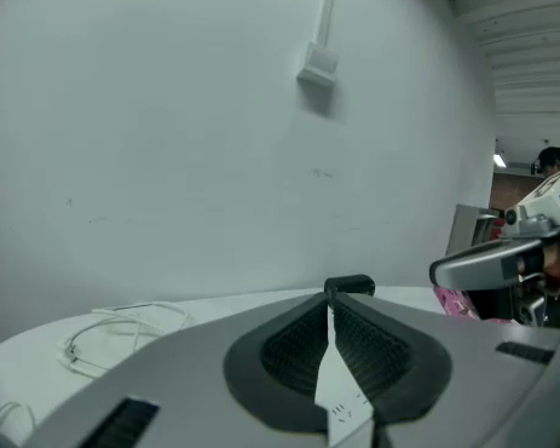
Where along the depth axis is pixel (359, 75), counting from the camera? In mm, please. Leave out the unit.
389
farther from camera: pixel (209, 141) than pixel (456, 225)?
No
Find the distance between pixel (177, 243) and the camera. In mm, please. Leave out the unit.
389
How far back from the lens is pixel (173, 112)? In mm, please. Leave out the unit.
315
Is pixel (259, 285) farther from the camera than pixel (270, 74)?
Yes
